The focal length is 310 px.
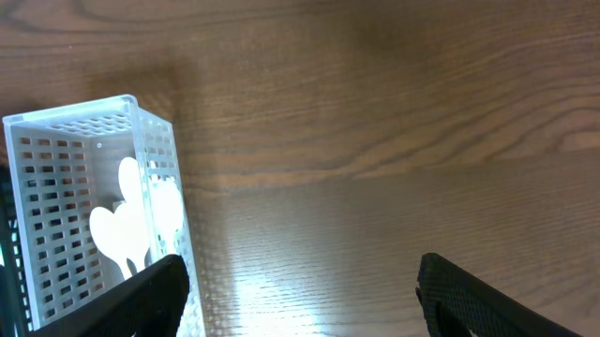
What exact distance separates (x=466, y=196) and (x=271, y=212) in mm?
215

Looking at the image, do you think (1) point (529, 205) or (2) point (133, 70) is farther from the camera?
(2) point (133, 70)

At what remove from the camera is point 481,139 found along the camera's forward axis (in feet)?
1.083

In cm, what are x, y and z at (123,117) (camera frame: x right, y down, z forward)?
(-17.1, -4.9, 29.8)

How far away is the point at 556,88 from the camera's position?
0.325m

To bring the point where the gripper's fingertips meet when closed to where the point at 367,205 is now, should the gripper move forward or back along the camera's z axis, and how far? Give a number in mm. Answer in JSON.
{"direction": "forward", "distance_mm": 243}

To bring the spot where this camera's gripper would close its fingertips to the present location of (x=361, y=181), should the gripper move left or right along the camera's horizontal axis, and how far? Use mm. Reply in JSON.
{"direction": "right", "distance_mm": 71}

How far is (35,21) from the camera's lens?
1.177ft

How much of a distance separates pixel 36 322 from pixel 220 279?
0.165 m

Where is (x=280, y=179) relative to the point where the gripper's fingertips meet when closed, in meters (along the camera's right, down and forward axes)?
(-0.018, -0.021, 0.248)

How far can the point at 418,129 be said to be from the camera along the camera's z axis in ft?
1.096

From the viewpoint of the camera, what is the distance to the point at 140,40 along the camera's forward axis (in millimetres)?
352

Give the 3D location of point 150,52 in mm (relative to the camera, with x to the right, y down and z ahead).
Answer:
(-171, -133, 351)

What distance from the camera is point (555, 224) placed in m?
0.326

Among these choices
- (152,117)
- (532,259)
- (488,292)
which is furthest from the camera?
(532,259)

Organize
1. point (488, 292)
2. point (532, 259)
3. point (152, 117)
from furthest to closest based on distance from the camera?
point (532, 259), point (152, 117), point (488, 292)

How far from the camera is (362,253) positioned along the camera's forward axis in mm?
338

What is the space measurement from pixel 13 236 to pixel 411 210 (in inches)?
17.95

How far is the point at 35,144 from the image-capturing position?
0.940 ft

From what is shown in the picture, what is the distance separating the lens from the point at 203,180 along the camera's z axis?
34.8 cm

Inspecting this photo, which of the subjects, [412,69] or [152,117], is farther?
[412,69]

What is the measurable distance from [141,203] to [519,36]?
45.7 centimetres

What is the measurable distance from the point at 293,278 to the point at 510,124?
0.292 meters

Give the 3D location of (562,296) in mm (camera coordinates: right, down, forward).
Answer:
(287, 139, 325)

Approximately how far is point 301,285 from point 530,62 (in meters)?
0.351

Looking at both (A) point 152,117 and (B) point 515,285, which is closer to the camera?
(A) point 152,117

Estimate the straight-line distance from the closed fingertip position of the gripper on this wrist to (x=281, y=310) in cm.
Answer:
28.0
